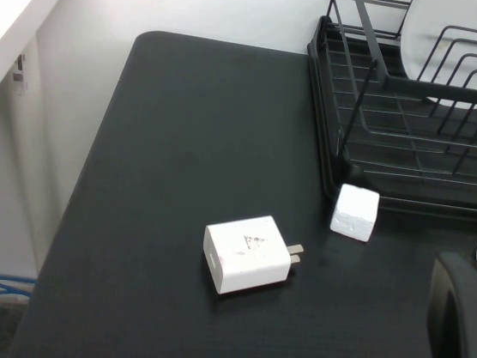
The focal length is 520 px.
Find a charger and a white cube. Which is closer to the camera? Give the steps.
Charger: at (249, 255), depth ≈ 37.9 cm
White cube: at (355, 212), depth ≈ 42.3 cm
Comparison: 37.9 < 42.3
Closer: charger
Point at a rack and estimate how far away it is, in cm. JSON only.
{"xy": [437, 156], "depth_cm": 53.1}
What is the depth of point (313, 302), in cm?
38.6
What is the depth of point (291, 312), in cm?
37.6
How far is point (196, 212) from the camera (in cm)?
43.8
